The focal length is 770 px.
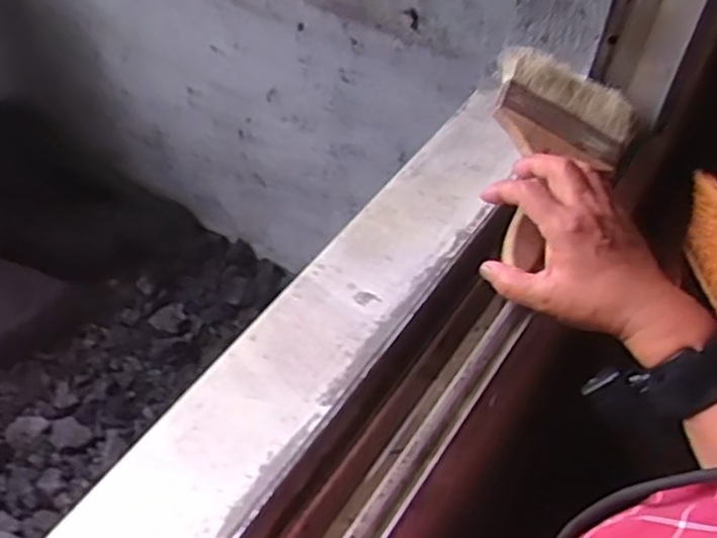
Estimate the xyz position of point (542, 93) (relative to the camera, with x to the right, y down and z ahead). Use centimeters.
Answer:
(15.3, -14.5, 63.6)

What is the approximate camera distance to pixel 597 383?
0.521 meters

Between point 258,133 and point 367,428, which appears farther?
point 258,133

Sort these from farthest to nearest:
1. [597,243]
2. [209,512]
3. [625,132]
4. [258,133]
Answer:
1. [258,133]
2. [625,132]
3. [597,243]
4. [209,512]

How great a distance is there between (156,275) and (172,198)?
196mm

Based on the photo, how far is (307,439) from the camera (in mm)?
479

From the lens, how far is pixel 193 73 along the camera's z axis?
56.46 inches

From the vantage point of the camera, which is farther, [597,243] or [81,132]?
[81,132]

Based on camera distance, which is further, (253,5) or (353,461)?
(253,5)

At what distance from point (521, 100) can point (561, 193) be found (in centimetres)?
12.7

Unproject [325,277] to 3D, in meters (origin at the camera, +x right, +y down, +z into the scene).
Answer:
(-0.025, 0.007, 0.581)

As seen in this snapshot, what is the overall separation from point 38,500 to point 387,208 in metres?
0.975

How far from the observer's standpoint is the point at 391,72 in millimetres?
1124

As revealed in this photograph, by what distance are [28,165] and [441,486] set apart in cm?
152.3

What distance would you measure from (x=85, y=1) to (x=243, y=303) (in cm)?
66.3

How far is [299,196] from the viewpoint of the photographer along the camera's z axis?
1.481 meters

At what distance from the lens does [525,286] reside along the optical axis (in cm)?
52.6

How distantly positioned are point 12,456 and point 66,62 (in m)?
0.804

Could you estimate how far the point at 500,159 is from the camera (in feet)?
2.124

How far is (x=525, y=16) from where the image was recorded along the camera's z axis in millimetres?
695

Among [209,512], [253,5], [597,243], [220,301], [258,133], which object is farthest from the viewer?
[220,301]

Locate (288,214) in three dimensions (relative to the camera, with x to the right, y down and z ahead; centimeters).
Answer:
(-14.0, -10.9, 154.3)

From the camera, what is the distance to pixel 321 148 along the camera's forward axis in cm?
134.5
